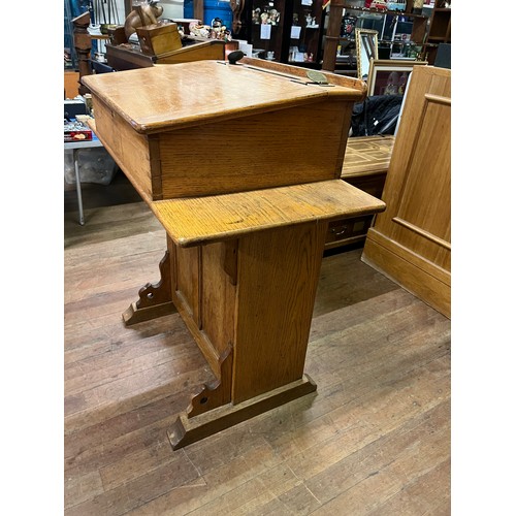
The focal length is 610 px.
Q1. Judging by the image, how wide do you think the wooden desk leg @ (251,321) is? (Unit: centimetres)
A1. 43.5 cm.

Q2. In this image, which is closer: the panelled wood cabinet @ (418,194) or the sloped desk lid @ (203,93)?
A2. The sloped desk lid.

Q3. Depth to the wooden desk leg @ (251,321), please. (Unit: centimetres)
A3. 185.7 cm.

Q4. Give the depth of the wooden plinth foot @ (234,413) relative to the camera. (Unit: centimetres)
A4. 200.8 cm.

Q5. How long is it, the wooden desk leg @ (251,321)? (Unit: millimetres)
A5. 669 mm.

